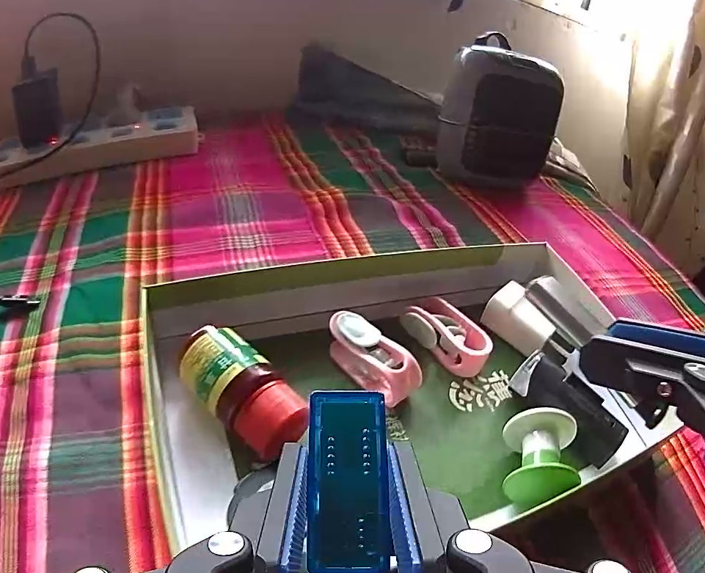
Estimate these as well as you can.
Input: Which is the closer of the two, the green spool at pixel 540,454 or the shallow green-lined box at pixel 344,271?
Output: The green spool
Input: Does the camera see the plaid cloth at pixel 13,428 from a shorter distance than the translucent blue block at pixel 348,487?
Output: No
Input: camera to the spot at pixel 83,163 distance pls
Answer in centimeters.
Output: 34.5 centimeters
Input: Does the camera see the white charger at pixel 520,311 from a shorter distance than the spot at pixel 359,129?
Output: Yes
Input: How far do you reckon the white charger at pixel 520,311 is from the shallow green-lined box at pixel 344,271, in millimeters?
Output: 100 millimeters
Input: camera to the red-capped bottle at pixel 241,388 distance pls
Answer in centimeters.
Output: 16.4 centimeters
